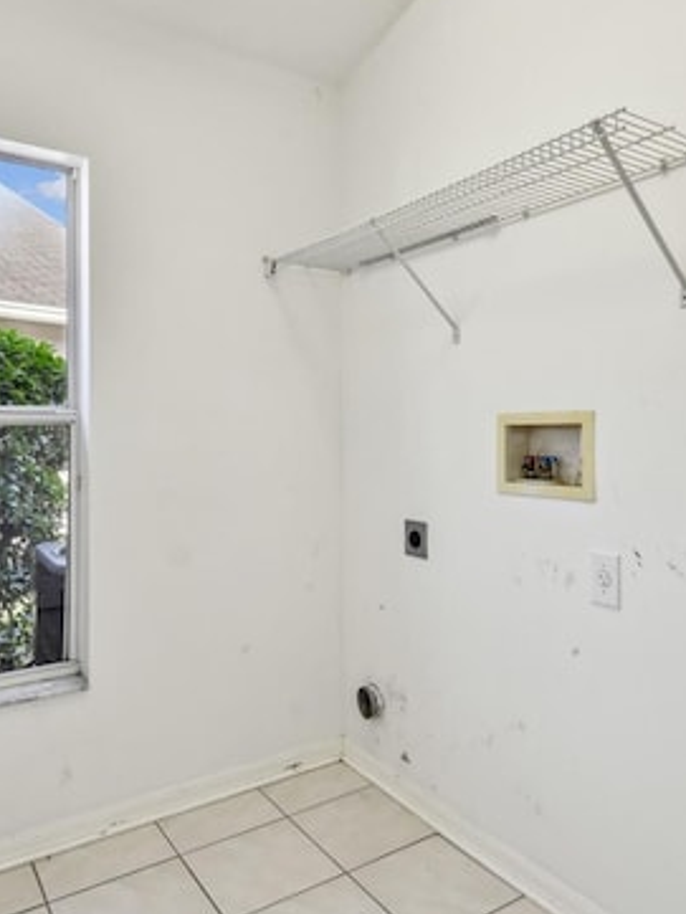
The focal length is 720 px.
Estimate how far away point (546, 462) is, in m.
1.966
